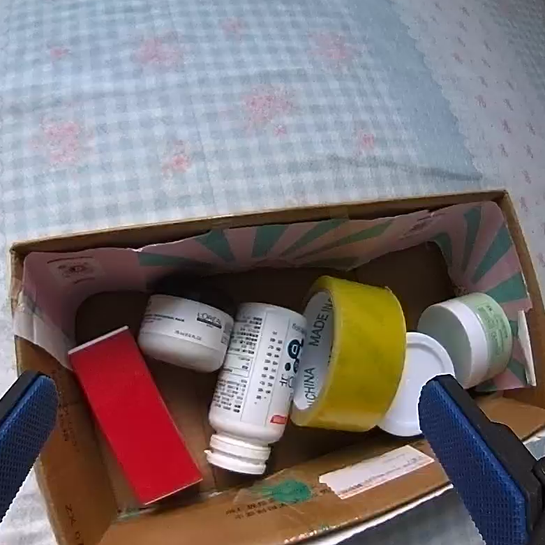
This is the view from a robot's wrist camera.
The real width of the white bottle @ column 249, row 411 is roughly 1.8 in.
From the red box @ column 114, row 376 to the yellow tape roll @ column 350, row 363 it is 5.3 in.
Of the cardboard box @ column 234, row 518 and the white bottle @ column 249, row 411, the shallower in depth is the cardboard box.
